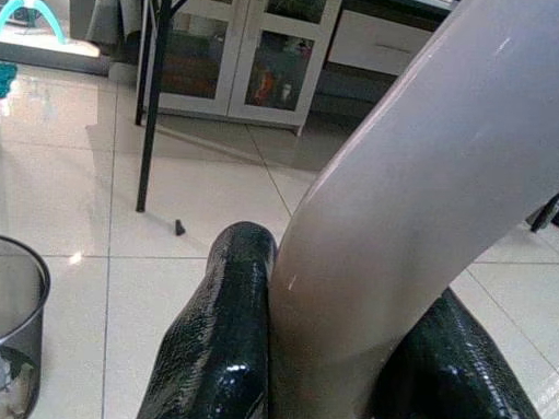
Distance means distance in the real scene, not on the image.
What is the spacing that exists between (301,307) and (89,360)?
2.824ft

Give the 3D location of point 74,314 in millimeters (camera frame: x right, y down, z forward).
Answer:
(-408, 210, 872)

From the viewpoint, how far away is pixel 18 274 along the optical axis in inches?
27.12

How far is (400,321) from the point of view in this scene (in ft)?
0.192

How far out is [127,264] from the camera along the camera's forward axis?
3.340 ft

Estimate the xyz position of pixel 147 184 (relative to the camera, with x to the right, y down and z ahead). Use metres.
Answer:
(-0.345, -0.064, 1.147)

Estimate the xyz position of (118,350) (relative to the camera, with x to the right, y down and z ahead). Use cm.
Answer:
(-30.6, 26.8, 83.1)

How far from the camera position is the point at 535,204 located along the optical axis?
0.211 feet

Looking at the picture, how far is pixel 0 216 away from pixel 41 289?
0.516m

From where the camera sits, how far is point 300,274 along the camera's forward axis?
60 millimetres

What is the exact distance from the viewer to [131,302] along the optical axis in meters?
0.931

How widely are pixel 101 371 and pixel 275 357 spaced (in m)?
0.835

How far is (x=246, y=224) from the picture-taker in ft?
0.296

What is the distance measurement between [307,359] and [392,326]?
0.013 m

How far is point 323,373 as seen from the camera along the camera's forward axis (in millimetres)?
64

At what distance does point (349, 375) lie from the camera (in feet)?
0.210

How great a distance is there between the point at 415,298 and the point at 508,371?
1.5cm
